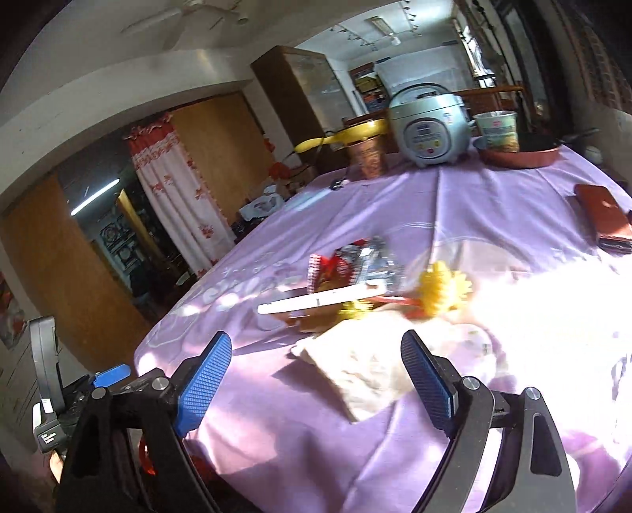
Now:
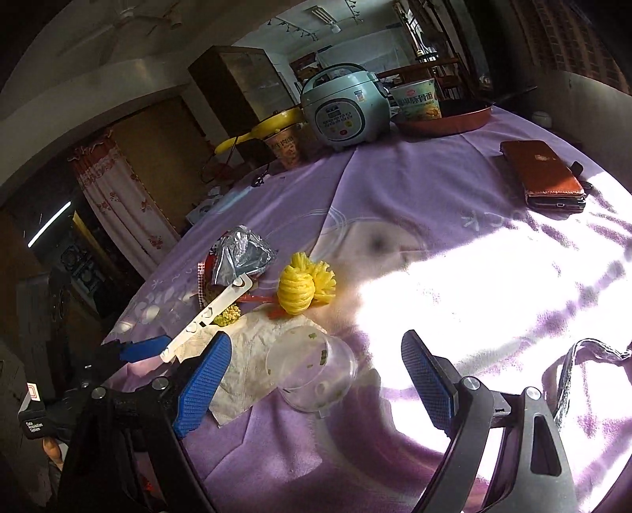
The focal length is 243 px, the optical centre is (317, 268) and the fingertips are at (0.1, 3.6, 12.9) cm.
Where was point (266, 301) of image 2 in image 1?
[397, 301]
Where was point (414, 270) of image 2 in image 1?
[526, 288]
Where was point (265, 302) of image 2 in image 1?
[396, 302]
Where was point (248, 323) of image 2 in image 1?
[390, 320]
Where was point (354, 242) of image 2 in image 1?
[469, 258]
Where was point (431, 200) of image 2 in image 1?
[525, 230]
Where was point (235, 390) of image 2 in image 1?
[382, 385]
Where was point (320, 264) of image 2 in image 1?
[457, 274]
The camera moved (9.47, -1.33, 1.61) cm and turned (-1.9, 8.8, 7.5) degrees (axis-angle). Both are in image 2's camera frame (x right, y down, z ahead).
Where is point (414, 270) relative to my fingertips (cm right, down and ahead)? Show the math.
In image 1: (526, 288)
Lens distortion: too large to triangulate
Depth by eye ~ 18.1 cm
Right of the camera ~ 7.6 cm
Down from the camera ~ 0.2 cm
Offset = (right, down, depth) - fingertips = (7.6, 0.2, 18.1) - (0.1, 3.6, 12.9) = (7.5, -3.4, 5.2) cm
Would the fingertips close on that exact spot? no
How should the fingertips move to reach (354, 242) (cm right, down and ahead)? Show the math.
In image 1: (469, 258)
Lens distortion: too large to triangulate
Depth by eye ~ 24.7 cm
Right of the camera = (x - centre x) * depth / focal length = (354 - 317) * 24.7 / 243 = 3.8 cm
Down from the camera = (y - centre y) * depth / focal length = (242 - 268) * 24.7 / 243 = -2.6 cm
Offset = (right, down, depth) - fingertips = (3.8, -2.6, 24.7) - (0.1, 3.6, 12.9) = (3.7, -6.2, 11.8) cm
Would the fingertips close on that exact spot? no
